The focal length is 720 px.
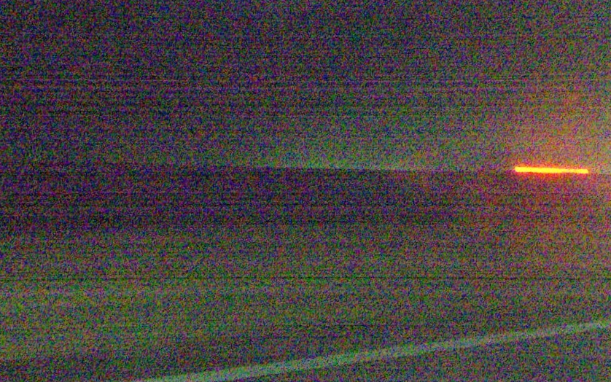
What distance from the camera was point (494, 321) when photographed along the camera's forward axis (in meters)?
7.82

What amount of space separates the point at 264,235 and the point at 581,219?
4.43 meters

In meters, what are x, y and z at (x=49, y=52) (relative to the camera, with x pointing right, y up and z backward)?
(-11.82, 6.15, -33.55)

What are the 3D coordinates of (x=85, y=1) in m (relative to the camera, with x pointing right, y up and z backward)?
(-10.14, 8.42, -33.41)

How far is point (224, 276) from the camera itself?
6.67 metres

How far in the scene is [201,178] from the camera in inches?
342

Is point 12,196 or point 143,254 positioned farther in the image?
point 12,196

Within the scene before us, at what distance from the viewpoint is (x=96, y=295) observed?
6.16 metres

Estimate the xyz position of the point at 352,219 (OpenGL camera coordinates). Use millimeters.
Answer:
(492, -286, -7456)

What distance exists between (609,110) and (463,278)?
184 ft

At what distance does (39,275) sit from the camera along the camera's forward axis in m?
5.97

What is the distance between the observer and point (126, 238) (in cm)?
630

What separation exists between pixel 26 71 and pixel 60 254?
2952 centimetres

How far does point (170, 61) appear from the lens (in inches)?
1416

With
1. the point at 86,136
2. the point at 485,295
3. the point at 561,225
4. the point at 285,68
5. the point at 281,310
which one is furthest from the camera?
the point at 285,68

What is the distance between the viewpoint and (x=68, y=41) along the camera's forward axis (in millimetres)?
32559

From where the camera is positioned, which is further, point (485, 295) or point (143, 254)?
point (485, 295)

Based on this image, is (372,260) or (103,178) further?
(103,178)

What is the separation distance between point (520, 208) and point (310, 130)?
31.5 metres

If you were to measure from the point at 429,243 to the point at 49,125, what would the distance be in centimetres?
2833

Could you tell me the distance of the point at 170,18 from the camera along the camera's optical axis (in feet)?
115

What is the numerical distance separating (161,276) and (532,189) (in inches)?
261

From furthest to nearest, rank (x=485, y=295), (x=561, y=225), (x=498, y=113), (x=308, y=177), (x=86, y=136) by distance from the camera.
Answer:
1. (x=498, y=113)
2. (x=86, y=136)
3. (x=308, y=177)
4. (x=561, y=225)
5. (x=485, y=295)
